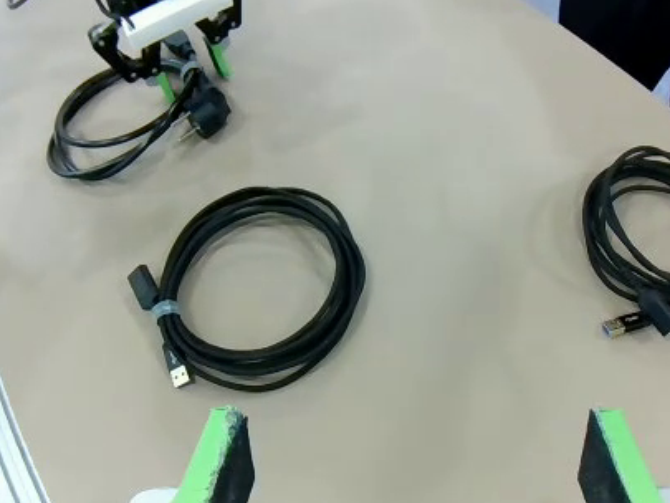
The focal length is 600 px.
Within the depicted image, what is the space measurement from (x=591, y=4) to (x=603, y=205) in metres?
0.498

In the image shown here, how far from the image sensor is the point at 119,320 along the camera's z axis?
1.407 ft

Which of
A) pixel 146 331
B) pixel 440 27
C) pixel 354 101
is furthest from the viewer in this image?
pixel 440 27

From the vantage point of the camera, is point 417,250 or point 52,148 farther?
point 52,148

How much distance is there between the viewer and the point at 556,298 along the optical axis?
15.60 inches

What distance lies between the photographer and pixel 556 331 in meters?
0.383

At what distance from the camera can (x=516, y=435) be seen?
35.2 centimetres

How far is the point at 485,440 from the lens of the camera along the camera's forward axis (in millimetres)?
353

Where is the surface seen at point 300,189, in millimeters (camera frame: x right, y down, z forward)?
(-27, -47, 454)

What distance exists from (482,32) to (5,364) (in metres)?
0.517

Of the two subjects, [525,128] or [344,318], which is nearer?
[344,318]

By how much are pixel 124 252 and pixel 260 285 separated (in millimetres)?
121

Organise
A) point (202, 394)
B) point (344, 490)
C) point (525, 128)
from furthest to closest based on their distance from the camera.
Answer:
point (525, 128), point (202, 394), point (344, 490)

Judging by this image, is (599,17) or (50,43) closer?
(50,43)

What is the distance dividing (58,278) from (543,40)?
0.487 meters

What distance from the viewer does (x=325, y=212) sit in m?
0.452

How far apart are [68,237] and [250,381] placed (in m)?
0.213

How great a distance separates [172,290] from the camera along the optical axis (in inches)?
16.58

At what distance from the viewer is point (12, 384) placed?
41.1 centimetres

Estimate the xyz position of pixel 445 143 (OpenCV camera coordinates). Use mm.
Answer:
(89, -89, 477)

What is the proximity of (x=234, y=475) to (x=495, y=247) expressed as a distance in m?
0.332

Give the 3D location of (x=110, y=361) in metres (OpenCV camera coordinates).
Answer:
(-0.165, 0.078, 0.412)

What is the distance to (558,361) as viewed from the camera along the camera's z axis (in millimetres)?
372
